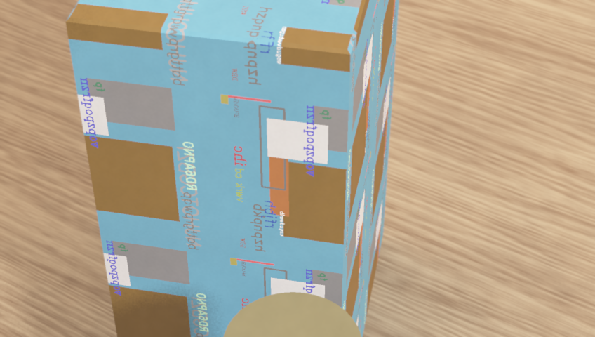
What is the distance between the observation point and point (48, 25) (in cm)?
54.8

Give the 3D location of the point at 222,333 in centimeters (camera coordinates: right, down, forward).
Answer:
(-2.2, 4.7, 32.9)

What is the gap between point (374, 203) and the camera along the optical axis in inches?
14.90

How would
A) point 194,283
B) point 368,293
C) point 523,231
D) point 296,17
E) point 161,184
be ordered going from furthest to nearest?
point 523,231 > point 368,293 > point 194,283 > point 161,184 > point 296,17

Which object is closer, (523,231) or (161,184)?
(161,184)

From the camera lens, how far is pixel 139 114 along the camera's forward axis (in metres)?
0.279

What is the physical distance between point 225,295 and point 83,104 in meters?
0.071

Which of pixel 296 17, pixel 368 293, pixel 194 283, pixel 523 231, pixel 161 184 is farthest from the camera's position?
pixel 523 231

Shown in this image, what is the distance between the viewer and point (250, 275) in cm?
31.0

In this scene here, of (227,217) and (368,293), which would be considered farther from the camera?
(368,293)

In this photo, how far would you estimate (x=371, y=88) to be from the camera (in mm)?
315

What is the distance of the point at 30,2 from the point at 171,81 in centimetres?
31.5

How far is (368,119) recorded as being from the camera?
1.046ft

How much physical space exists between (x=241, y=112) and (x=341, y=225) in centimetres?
4.1

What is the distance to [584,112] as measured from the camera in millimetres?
498

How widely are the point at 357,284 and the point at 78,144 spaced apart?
0.176 metres

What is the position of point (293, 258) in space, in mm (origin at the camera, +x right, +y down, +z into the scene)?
(-1, 24, 302)

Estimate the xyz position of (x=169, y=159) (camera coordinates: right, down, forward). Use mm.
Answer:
(-32, -2, 287)

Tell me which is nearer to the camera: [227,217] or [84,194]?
[227,217]

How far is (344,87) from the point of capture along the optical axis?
26.2 cm

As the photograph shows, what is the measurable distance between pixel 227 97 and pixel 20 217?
0.204m

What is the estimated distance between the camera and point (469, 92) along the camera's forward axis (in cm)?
50.9
